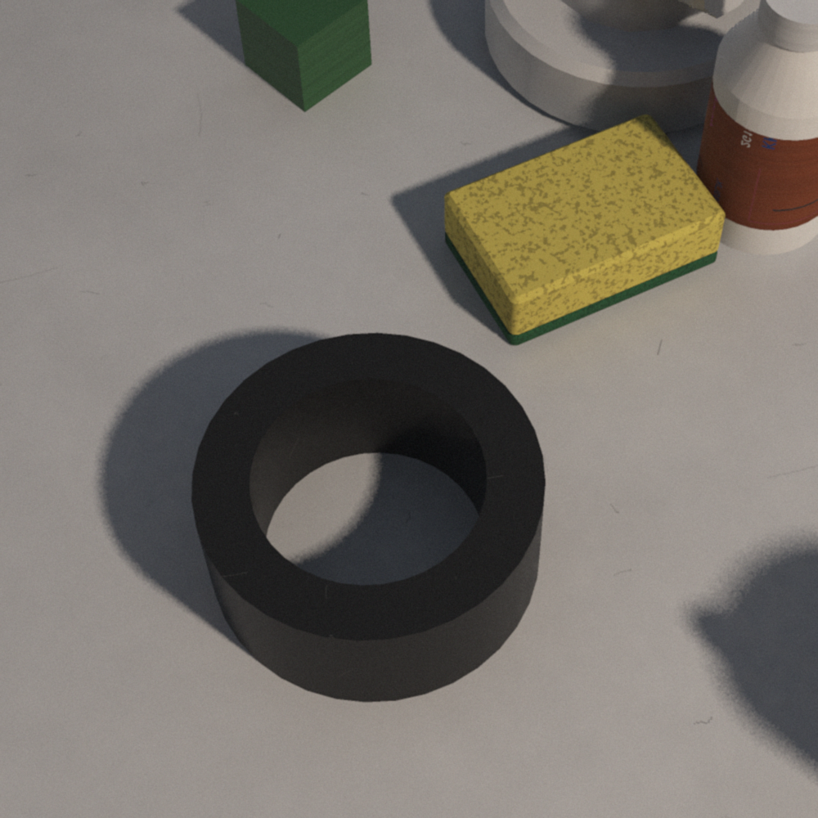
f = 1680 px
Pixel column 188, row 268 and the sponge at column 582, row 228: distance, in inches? 6.0
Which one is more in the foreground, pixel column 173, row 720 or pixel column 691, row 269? pixel column 173, row 720
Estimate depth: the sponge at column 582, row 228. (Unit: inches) 24.1
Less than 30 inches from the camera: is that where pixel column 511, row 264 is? yes
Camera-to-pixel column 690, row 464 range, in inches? 23.3
